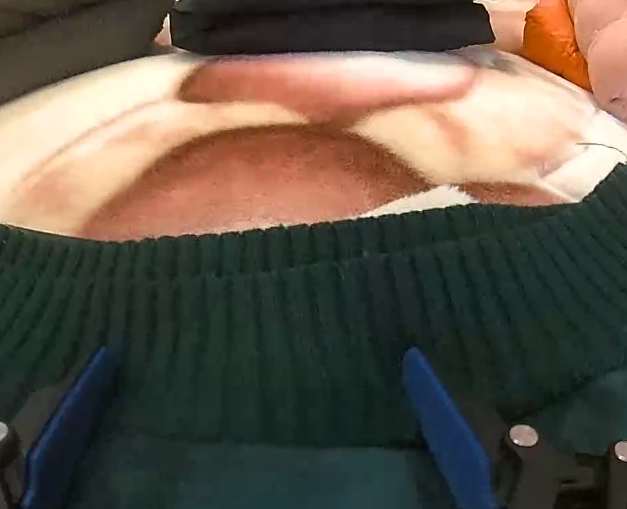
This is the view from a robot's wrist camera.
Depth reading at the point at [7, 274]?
0.119 m.
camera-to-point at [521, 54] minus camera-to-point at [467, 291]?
0.209 m.
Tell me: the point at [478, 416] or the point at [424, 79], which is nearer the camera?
The point at [478, 416].
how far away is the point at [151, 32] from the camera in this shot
0.287 m.
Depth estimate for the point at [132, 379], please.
0.105 m.
